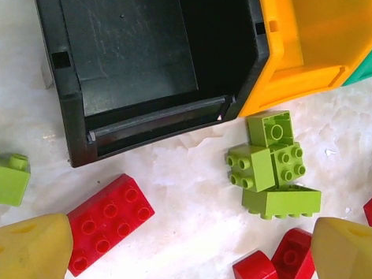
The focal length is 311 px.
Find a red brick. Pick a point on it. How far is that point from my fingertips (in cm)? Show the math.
Where the fingertips would meet: at (192, 231), depth ≈ 9.4 cm
Red brick: at (108, 223), depth ≈ 20.2 cm
Forward = object depth − fingertip depth = 20.2 − 9.4 = 10.8 cm
Right of the fingertips ≈ -5.4 cm
Down from the fingertips ≈ 3.4 cm
Distance = √(forward² + right² + down²) = √(10.8² + (-5.4)² + 3.4²) = 12.5 cm
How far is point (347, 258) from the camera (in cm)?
7.6
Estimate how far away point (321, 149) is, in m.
0.322
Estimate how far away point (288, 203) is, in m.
0.259
